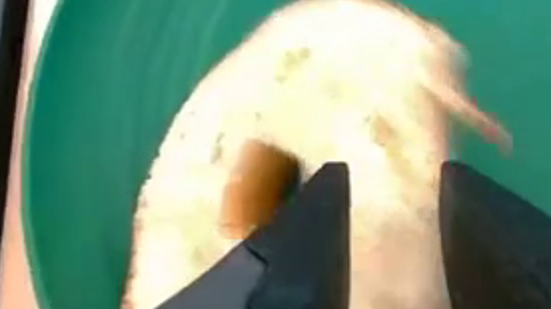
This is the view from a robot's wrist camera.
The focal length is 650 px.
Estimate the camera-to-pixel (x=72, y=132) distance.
192 millimetres.
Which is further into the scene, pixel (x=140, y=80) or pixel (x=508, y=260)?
Pixel (x=140, y=80).
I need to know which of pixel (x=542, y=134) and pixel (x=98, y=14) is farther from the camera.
Pixel (x=98, y=14).
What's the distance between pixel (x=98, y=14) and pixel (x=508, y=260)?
164 millimetres.
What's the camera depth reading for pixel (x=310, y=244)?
75 millimetres.
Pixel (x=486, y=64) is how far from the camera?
166 millimetres.
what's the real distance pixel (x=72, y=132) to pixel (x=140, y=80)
25 millimetres.
